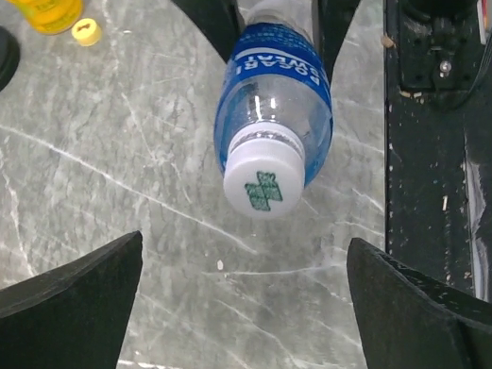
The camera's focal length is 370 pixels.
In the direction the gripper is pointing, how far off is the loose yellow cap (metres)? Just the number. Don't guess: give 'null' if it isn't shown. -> 0.325
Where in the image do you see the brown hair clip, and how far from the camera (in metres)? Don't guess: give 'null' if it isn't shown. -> null
